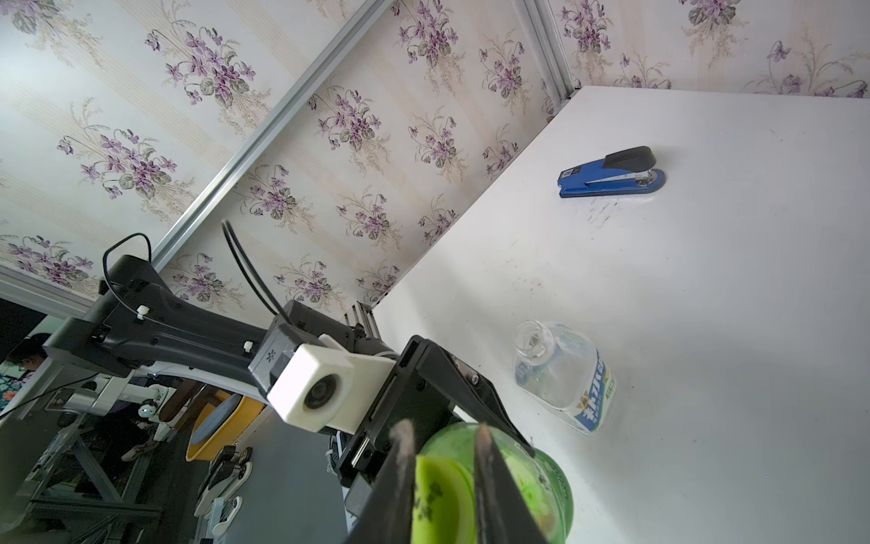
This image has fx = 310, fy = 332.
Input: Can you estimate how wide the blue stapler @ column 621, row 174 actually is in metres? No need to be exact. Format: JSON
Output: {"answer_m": 0.06}
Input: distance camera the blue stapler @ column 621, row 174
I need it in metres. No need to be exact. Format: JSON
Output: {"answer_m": 0.47}
